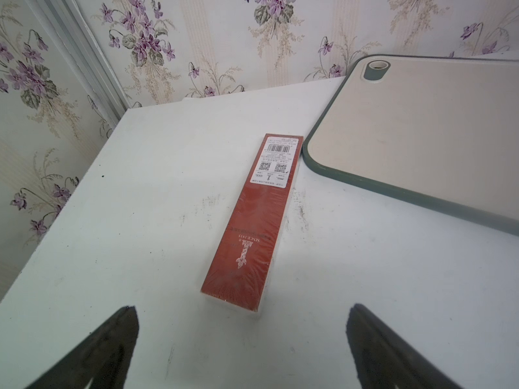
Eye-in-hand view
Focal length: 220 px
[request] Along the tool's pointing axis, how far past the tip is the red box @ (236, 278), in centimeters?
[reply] ~6.6 cm
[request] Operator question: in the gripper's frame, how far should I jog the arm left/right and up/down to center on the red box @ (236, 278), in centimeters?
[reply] 0.6 cm to the left, then 5.1 cm down
